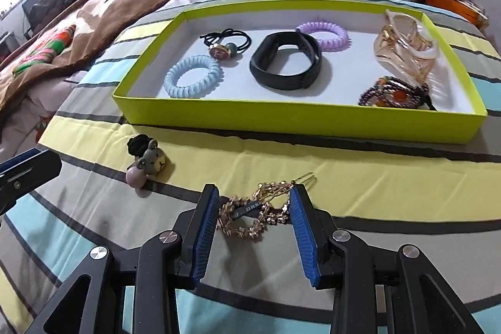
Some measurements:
> What would you say the width of the black wristband seen at column 306, row 44 is? Roughly is fine.
2 inches
> How far from the camera would you say the black wristband seen at column 306, row 44 is? Roughly is fine.
7 inches
> The lime-green tray seen at column 291, row 117 is how far from the camera? Roughly is fine.
5 inches
